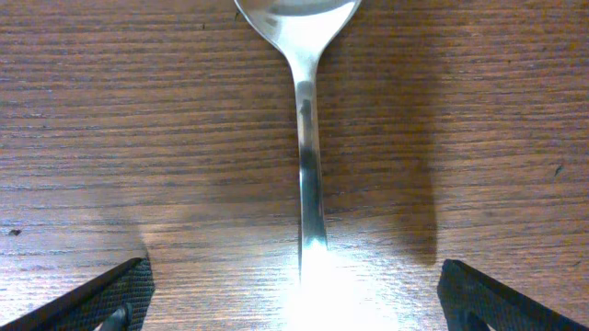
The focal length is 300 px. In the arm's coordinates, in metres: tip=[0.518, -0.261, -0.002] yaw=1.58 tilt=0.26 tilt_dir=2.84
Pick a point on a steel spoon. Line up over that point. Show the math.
Steel spoon: at (299, 24)
Where the gripper would land: (290, 266)
Error right in the image: about 0.002 m
Error up in the image: about 0.074 m
Image right, in the arm's axes = (cos(yaw), sin(yaw)) = (cos(1.58), sin(1.58)) = (-0.009, 1.000)
Image up, in the arm's axes = (-sin(yaw), cos(yaw)) = (-1.000, -0.009)
Move = error right * image right + error up * image up = 0.002 * (-0.009, 1.000) + 0.074 * (-1.000, -0.009) = (-0.074, 0.001) m
Goal = tip + move = (0.518, -0.261) + (-0.074, 0.001) = (0.444, -0.260) m
Distance to move = sqrt((-0.074)^2 + 0.001^2) = 0.074 m
Lined up to begin with (within 0.02 m)? 0.074 >= 0.02, so no
